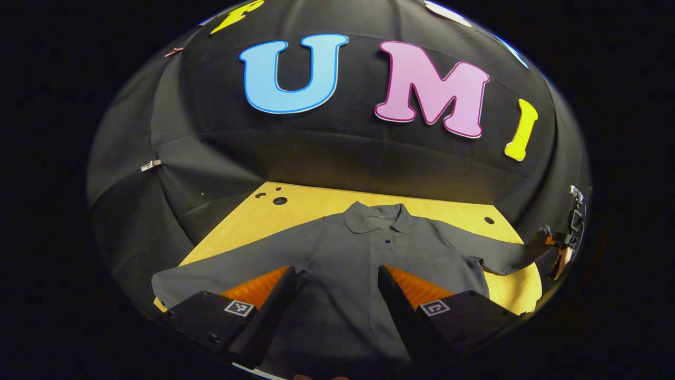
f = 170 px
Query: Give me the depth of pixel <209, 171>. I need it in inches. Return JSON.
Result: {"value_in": 23}
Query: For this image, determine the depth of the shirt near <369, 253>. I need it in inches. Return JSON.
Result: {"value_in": 15}
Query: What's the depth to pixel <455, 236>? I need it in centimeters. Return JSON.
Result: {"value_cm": 41}
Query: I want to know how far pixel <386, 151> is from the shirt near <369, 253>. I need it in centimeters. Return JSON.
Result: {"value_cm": 35}
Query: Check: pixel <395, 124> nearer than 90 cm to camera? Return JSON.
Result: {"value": true}
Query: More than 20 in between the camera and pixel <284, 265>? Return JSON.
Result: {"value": false}
